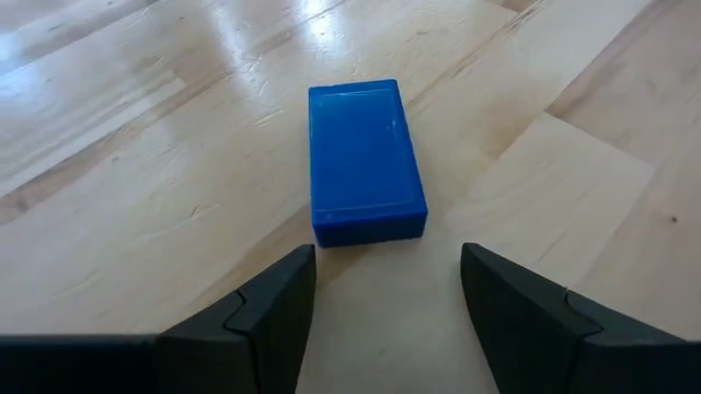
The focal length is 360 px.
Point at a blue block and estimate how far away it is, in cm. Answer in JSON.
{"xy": [364, 160], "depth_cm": 11.4}
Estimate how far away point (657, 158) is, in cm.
12.3
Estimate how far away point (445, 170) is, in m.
0.127
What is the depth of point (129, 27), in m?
0.189
